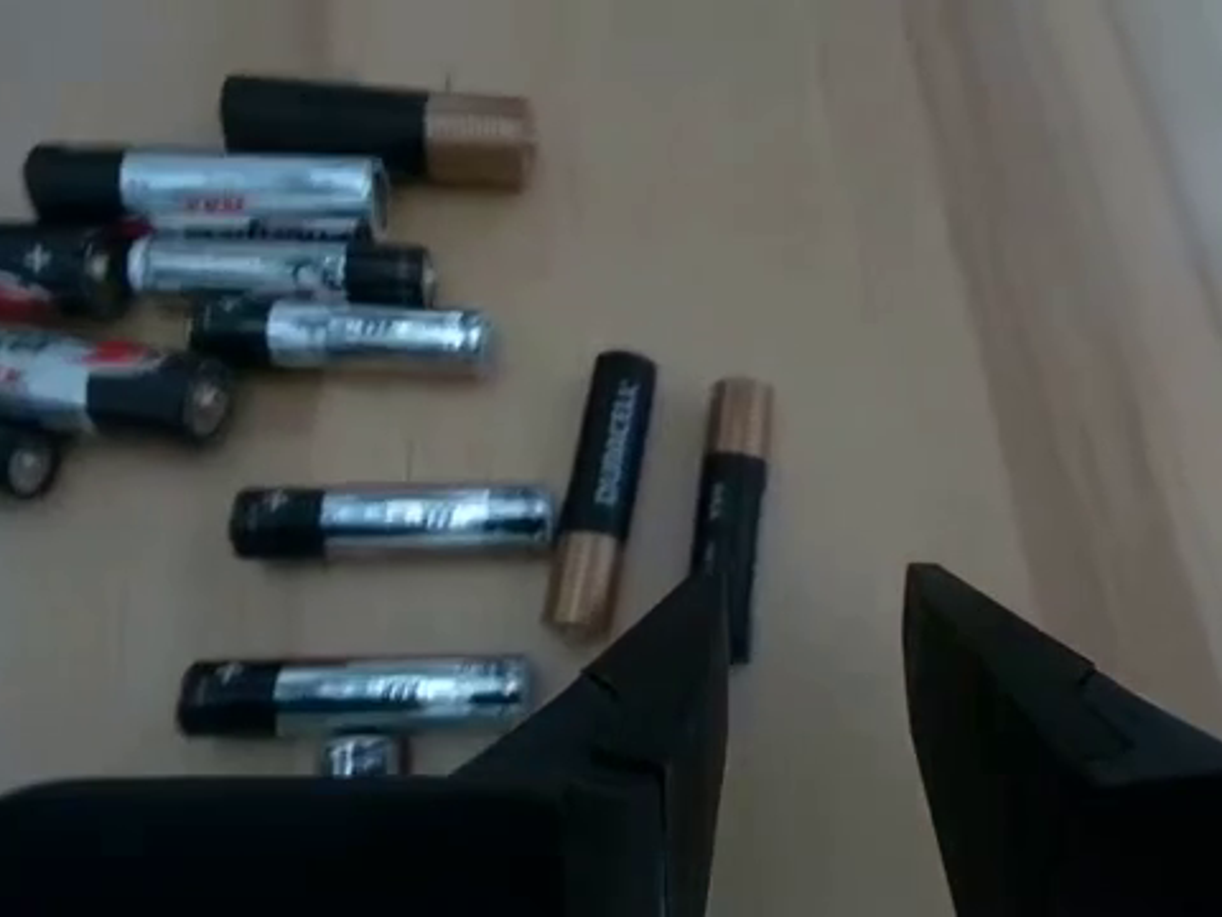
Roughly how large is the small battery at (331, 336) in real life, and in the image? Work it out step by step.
Physical size ≈ 4.3 cm
Endpoints: (189, 327), (489, 346)
Apparent size = √((489 - 189)² + (346 - 327)²) = 301 px
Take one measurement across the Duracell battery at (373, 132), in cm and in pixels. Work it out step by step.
Physical size ≈ 4.9 cm
Endpoints: (222, 120), (535, 145)
Apparent size = √((535 - 222)² + (145 - 120)²) = 314 px
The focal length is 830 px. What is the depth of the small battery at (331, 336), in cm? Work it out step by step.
Depth = focal length × physical size / apparent size = 830 × 4.3 / 301 = 11.9 cm
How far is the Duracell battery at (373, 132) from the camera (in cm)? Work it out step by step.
Depth = focal length × physical size / apparent size = 830 × 4.9 / 314 = 13.0 cm
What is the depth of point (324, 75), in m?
0.15
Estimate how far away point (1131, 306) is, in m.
0.15
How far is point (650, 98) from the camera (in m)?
0.16
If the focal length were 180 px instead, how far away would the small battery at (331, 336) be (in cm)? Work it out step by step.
Depth = focal length × physical size / apparent size = 180 × 4.3 / 301 = 2.6 cm
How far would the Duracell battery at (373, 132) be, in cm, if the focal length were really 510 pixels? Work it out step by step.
Depth = focal length × physical size / apparent size = 510 × 4.9 / 314 = 8.0 cm
